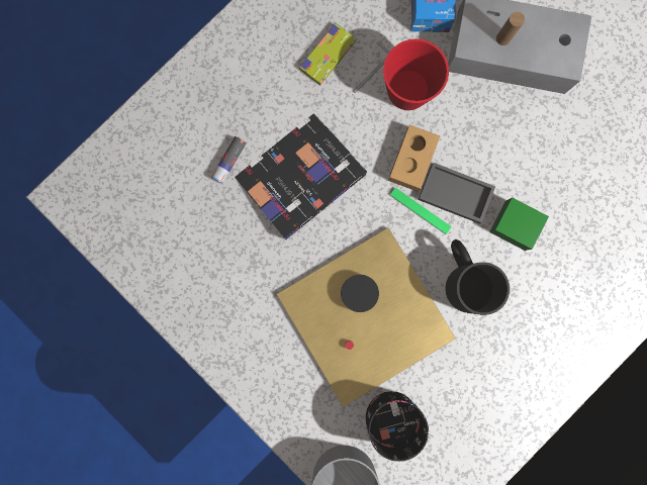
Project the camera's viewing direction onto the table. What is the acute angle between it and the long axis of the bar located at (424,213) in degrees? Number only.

54

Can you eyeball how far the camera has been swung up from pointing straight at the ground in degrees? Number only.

4

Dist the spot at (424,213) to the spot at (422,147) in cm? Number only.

9.1

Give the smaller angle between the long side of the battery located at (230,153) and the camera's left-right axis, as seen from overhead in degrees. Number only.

60

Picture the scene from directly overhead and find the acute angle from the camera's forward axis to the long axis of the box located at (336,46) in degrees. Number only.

39

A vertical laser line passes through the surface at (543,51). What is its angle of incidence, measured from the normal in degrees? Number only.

0

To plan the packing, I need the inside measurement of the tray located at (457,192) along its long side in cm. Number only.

8.1

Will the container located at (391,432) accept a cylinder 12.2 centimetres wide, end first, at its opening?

No

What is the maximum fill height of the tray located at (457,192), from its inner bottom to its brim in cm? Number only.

1.1

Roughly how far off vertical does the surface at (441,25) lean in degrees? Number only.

0

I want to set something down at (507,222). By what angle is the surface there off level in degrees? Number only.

1

